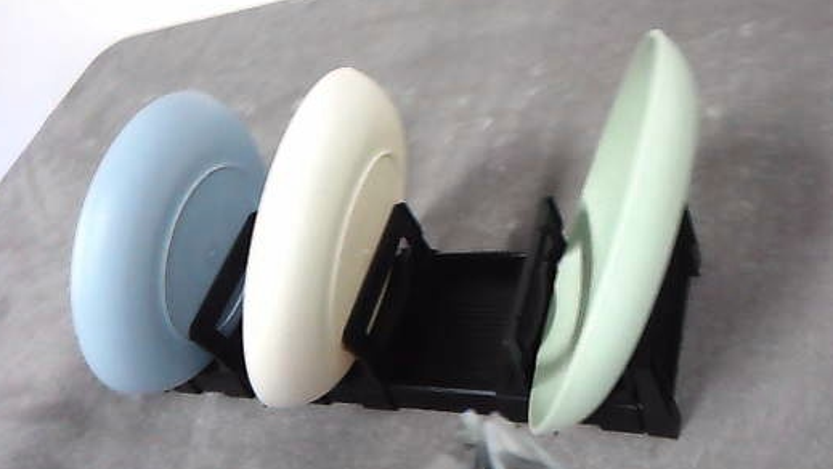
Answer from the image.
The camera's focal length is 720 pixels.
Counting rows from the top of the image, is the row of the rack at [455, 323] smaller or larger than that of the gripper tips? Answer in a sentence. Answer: The row number is smaller for the rack at [455, 323].
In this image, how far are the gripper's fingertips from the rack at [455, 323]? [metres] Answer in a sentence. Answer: The rack at [455, 323] sits 0.351 metres from the gripper's fingertips.
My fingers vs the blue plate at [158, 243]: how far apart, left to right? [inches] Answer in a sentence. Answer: To line the gripper up with the blue plate at [158, 243], it needs to move 7.2 inches left.
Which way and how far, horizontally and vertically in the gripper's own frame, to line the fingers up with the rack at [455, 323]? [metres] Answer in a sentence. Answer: The alignment correction needed for the rack at [455, 323] in the tool frame is 0.018 metres left and 0.119 metres down.
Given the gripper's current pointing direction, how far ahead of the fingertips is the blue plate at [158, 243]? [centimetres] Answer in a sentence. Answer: Along where the gripper points, the separation between its tips and the blue plate at [158, 243] is 28.1 centimetres.
